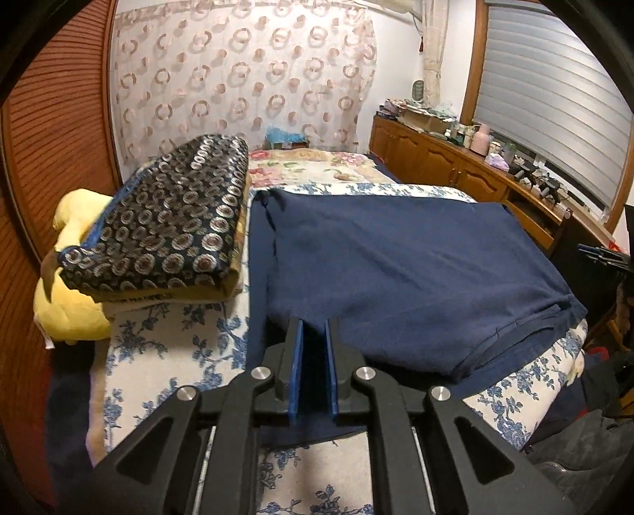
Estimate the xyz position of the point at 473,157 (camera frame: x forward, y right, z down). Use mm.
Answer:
(1221, 1028, -684)

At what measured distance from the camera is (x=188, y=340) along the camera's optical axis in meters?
0.179

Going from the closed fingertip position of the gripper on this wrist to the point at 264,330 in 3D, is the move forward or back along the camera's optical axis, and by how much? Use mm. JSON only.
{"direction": "forward", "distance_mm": 63}

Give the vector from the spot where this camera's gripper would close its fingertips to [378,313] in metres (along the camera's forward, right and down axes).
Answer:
(0.077, 0.057, 0.009)

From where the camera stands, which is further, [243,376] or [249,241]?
[249,241]

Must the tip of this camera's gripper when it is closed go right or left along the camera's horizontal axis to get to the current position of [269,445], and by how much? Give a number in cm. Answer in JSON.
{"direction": "left", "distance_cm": 2.9}

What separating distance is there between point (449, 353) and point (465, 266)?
0.528 ft

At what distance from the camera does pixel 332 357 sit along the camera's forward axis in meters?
0.090

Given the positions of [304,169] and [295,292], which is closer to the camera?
[295,292]

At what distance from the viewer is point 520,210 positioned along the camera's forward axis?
0.962 metres

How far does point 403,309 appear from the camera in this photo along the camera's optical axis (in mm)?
211

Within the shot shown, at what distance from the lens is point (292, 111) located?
1.785 meters

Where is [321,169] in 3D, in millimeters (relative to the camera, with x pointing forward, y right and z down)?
(1244, 39, -505)

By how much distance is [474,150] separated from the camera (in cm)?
136.8

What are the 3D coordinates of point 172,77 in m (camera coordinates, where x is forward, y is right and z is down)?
(1.217, -1.095, -1.437)

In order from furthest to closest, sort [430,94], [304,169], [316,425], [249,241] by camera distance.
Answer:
1. [430,94]
2. [304,169]
3. [249,241]
4. [316,425]

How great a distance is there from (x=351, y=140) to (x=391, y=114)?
0.469m

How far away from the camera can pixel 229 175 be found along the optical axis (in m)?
0.237

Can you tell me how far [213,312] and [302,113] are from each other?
6.868ft

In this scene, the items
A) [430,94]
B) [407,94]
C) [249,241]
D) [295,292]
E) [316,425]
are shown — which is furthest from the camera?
[407,94]

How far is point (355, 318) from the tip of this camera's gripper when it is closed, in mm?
80

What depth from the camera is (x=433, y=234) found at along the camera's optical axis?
1.078 ft

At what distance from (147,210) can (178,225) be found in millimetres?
63

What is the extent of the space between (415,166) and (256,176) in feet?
4.218

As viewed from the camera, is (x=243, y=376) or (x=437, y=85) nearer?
(x=243, y=376)

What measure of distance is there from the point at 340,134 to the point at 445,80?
46.02 inches

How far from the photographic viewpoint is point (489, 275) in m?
0.274
